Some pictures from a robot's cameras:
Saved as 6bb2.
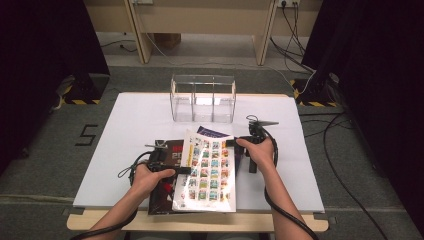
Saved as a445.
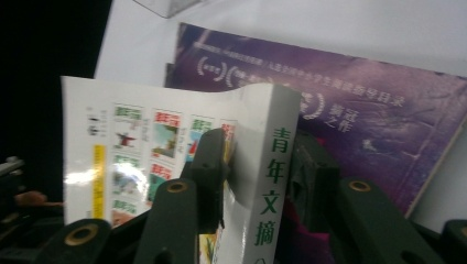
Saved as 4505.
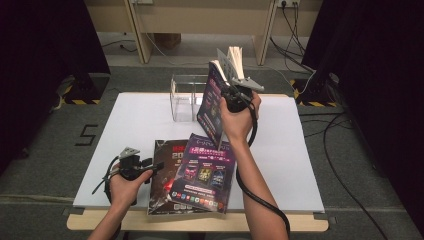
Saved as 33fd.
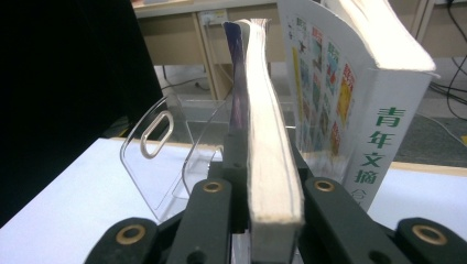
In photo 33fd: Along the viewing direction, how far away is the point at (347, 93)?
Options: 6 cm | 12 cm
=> 12 cm
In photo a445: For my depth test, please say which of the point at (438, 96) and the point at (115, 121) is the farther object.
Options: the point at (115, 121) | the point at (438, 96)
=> the point at (115, 121)
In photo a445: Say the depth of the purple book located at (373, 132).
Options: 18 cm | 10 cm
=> 10 cm
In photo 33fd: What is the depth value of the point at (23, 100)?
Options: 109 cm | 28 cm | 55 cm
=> 109 cm
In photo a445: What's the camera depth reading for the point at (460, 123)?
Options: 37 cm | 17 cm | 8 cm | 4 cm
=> 8 cm
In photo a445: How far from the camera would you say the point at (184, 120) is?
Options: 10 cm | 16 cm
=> 16 cm
